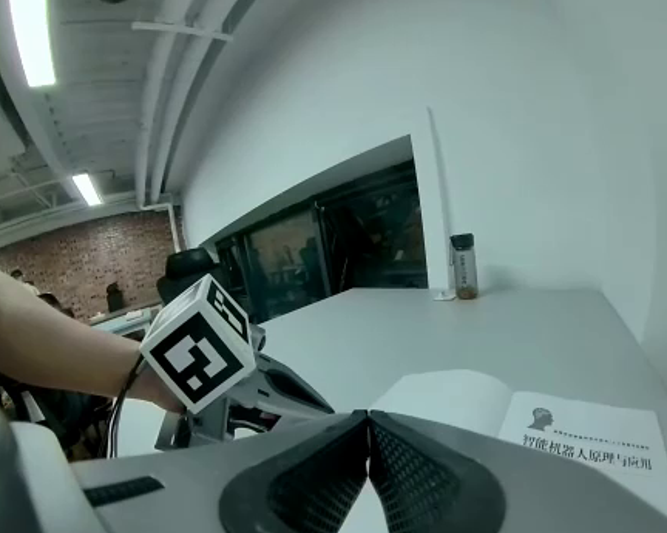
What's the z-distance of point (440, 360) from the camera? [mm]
Roughly 349 millimeters.

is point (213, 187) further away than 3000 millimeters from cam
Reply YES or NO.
NO

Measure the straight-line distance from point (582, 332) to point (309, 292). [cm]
184.1 centimeters or so.

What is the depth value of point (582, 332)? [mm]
Point (582, 332) sits about 279 millimeters away.

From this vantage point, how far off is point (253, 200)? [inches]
Around 69.1 inches.

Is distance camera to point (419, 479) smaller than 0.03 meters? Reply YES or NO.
NO

